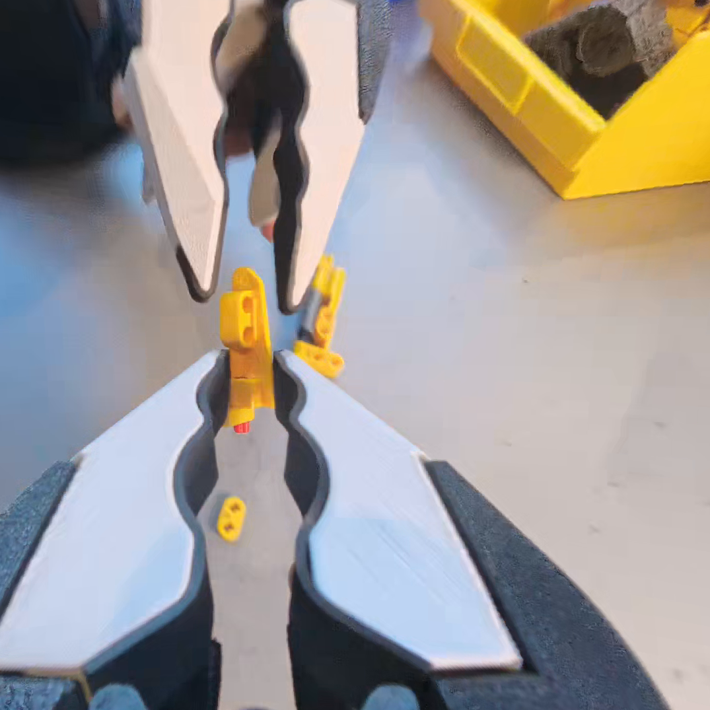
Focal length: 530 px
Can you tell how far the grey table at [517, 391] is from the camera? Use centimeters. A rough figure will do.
The grey table at [517, 391] sits about 27 centimeters away.
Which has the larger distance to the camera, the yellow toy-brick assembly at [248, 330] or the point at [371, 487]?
Farther: the yellow toy-brick assembly at [248, 330]
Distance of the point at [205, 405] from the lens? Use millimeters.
Around 111 millimeters.
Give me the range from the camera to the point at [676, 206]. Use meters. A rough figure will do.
The point at [676, 206] sits about 0.42 meters away.
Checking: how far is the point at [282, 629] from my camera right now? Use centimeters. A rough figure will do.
That's 17 centimeters.
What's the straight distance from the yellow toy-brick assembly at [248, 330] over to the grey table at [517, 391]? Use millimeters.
Estimated: 168 millimeters.
